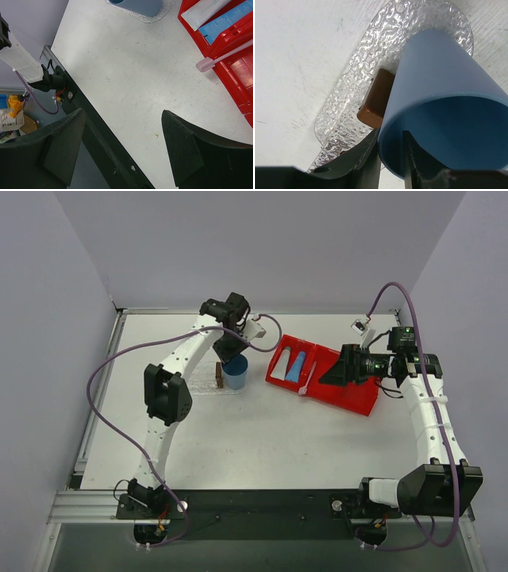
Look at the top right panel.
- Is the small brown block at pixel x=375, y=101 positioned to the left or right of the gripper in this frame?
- Left
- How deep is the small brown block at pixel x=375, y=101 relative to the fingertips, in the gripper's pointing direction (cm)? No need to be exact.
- ~4cm
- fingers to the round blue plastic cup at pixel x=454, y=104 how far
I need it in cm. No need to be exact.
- ~7cm
